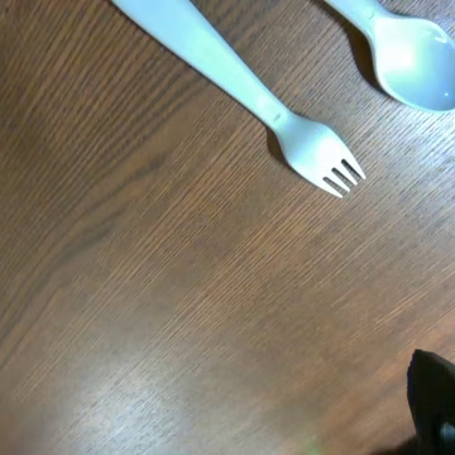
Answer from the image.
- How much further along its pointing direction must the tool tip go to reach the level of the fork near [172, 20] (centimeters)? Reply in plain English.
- Projected onto the approach axis, the distance from the fingertips to the fork near [172, 20] comes to 12.6 cm.
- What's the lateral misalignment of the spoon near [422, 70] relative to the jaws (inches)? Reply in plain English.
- Seen from the wrist camera, the spoon near [422, 70] is offset from the fingertips by 4.2 in to the right.
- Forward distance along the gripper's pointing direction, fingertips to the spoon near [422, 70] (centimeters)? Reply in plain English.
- In the gripper's forward direction, the gap from the tips to the spoon near [422, 70] measures 12.9 cm.
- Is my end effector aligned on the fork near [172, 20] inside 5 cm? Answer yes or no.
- No
